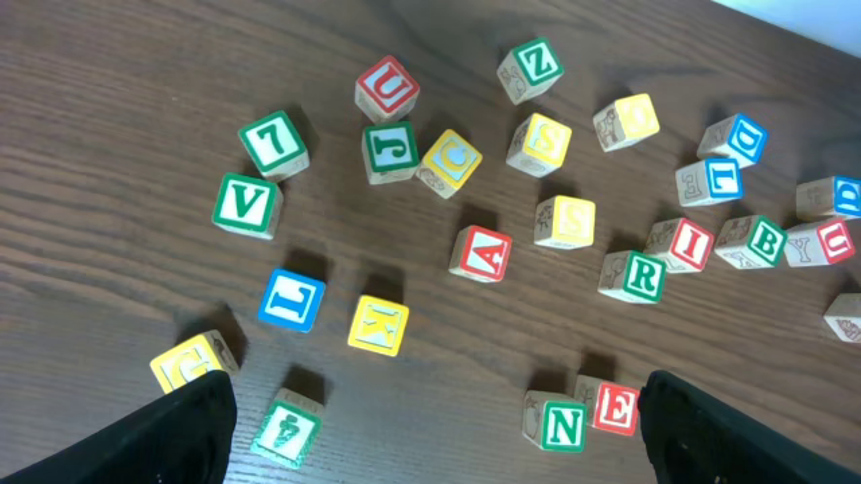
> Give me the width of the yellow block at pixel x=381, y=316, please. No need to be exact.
29mm
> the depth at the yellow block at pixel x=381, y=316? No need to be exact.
258mm
